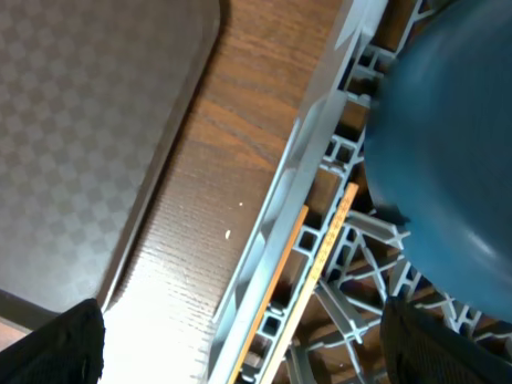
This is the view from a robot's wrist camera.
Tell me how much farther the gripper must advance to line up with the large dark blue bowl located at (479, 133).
0.09m
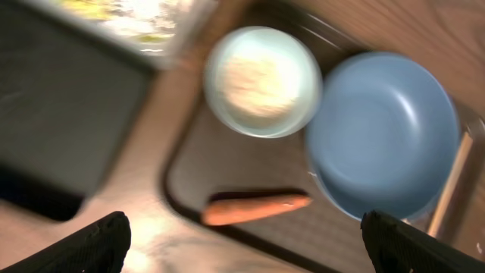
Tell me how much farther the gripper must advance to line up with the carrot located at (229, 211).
0.14m
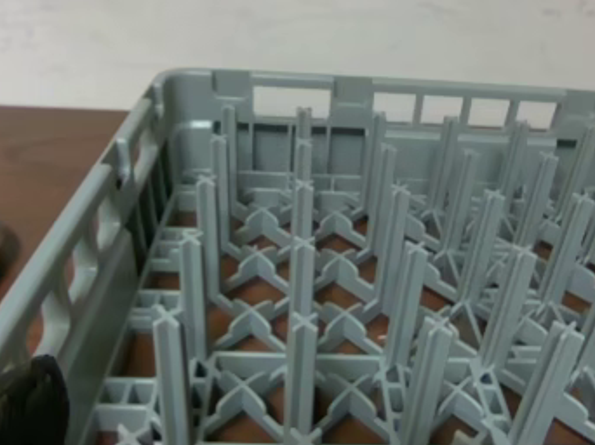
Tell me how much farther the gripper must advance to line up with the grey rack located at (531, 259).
0.16m
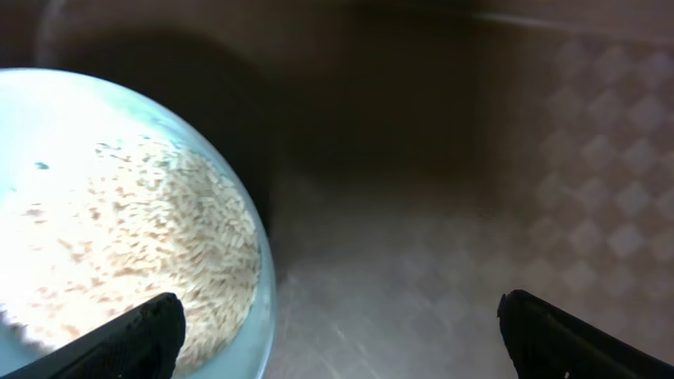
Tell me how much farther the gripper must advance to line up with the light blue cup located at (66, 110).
0.04m
